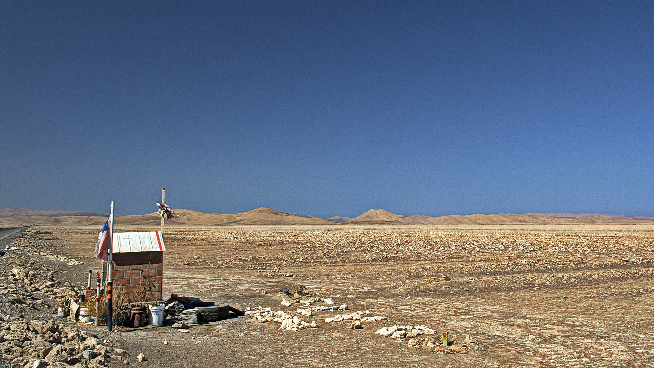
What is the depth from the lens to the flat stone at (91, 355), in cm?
687.5
